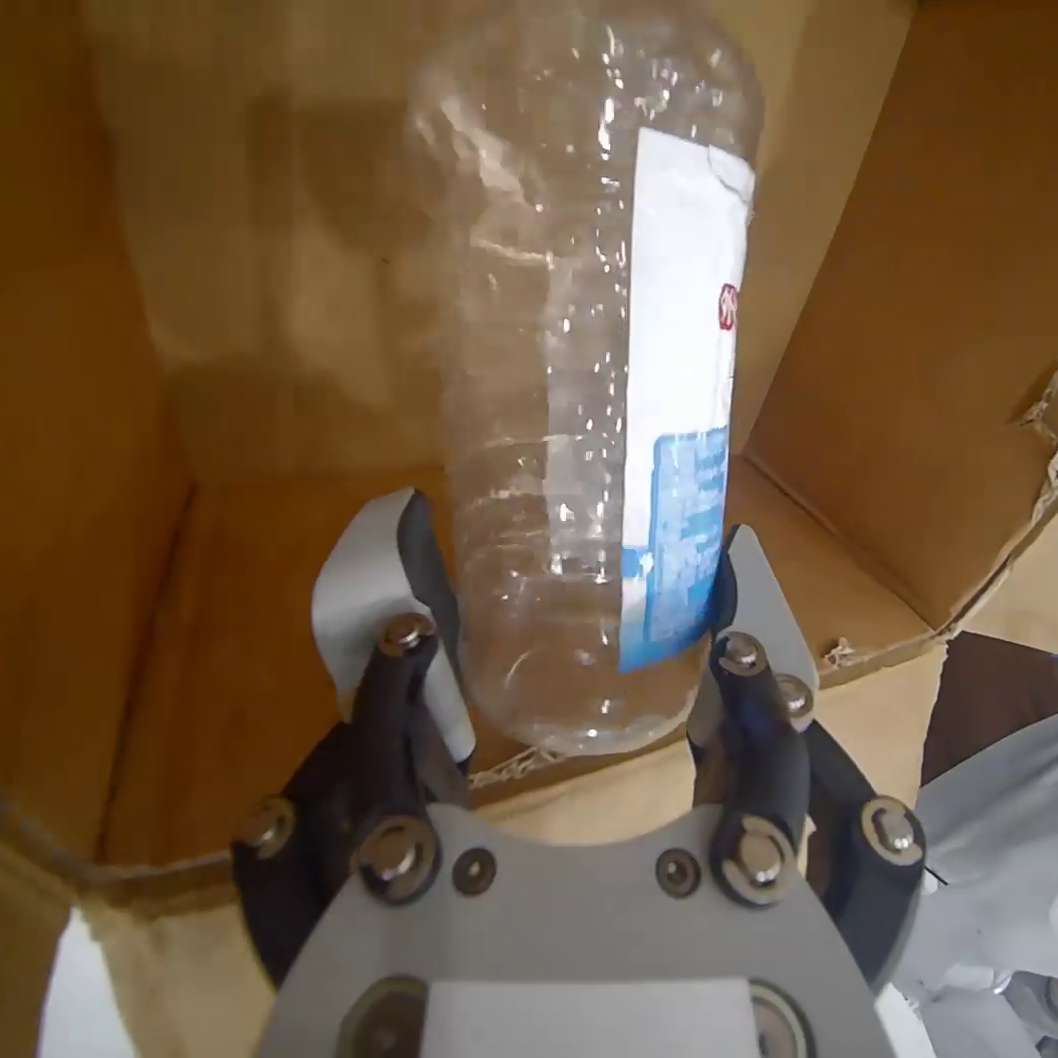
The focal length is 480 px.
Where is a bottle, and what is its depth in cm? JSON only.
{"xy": [579, 299], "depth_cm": 7.8}
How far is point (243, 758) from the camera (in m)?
0.116
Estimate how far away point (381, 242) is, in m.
0.166
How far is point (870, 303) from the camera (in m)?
0.230
